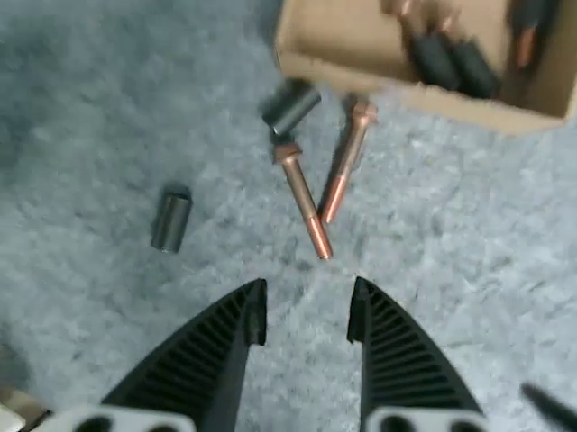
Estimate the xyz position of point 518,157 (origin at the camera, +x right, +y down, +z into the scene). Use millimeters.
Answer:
(135, -36, 250)

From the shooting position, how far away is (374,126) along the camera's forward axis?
0.820ft

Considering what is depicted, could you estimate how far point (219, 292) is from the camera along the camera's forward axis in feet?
0.848

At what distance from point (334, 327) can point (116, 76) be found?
0.208 metres

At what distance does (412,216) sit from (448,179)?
0.103ft

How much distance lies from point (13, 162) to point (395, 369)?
271 mm

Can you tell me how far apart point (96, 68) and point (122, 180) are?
0.232 ft

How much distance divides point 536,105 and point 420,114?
0.063 metres

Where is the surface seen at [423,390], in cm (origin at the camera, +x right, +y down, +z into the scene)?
(2.5, 3.5, 8.3)

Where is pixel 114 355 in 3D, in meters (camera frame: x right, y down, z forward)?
(-0.119, 0.090, 0.264)

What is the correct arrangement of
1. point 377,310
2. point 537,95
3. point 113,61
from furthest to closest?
point 113,61 > point 537,95 > point 377,310

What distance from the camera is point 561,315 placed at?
254 mm

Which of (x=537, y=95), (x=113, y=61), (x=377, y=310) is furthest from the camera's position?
(x=113, y=61)

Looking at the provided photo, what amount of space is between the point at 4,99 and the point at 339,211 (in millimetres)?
222

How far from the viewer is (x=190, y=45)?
252mm

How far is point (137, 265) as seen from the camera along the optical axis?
0.850 ft

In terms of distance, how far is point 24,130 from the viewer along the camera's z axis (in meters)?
0.256

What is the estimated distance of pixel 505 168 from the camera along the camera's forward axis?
0.822 ft

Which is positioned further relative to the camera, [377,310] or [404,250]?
[404,250]

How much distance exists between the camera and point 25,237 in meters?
0.260

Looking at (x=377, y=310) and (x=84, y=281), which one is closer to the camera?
(x=377, y=310)

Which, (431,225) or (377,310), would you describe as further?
(431,225)

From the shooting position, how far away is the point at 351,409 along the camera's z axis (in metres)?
0.261
